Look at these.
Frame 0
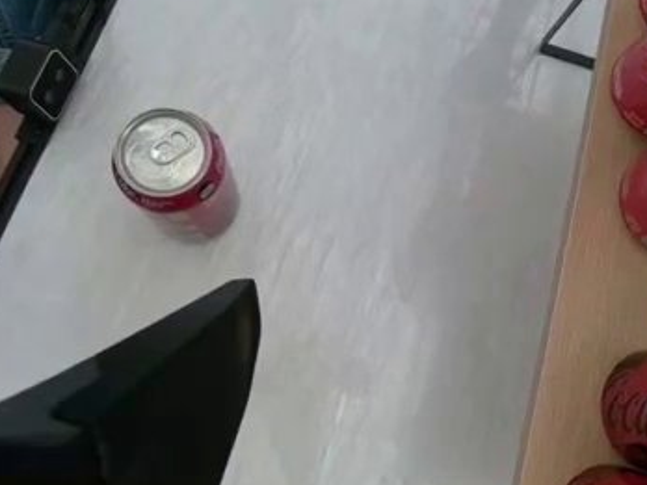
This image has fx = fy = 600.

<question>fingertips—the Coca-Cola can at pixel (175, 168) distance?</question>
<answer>Around 0.29m</answer>
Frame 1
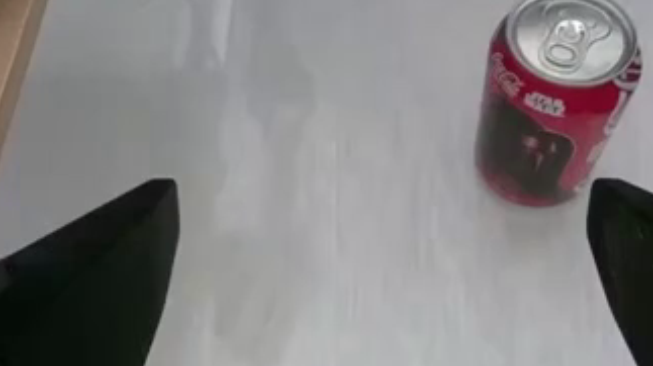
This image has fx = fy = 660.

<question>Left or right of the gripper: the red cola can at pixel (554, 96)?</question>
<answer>Right</answer>
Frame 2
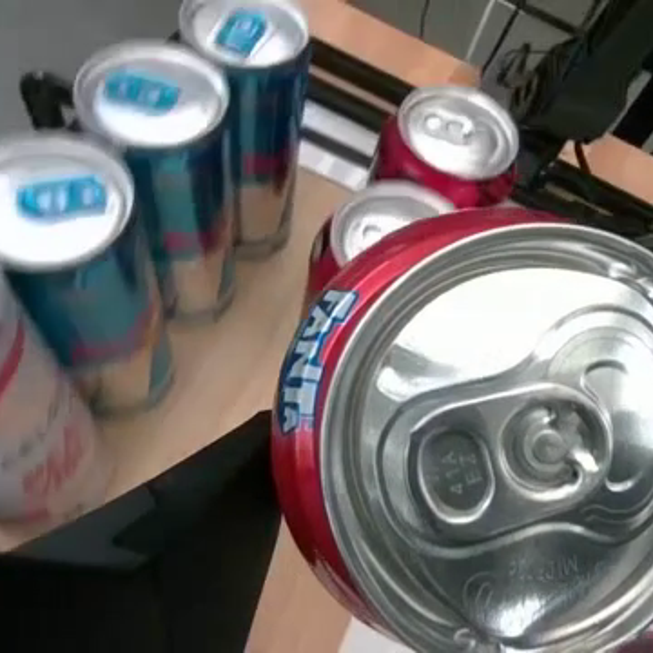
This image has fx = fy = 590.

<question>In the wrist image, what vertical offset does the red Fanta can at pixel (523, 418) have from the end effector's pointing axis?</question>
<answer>0.02m up</answer>
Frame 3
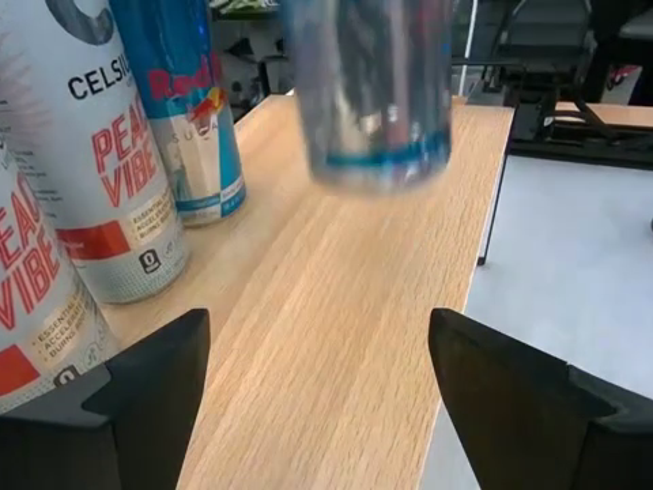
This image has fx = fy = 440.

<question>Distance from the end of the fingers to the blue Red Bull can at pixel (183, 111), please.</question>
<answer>Around 0.13m</answer>
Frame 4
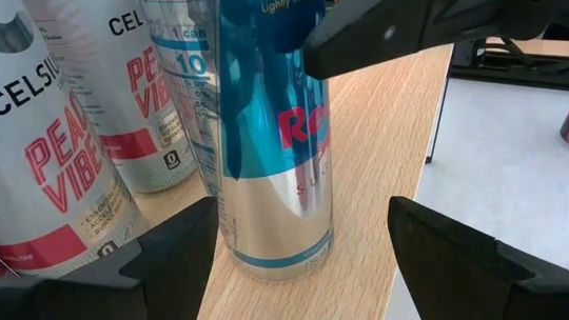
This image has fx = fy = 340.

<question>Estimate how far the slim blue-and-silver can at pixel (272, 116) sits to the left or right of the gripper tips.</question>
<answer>0.01m left</answer>
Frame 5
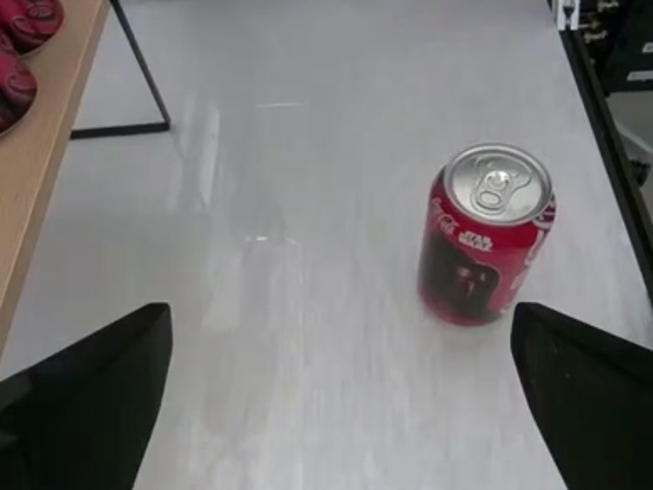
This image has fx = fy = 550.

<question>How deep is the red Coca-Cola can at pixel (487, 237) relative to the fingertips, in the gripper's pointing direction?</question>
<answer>Around 0.16m</answer>
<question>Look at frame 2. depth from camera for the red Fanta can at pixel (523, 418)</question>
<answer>Around 0.07m</answer>
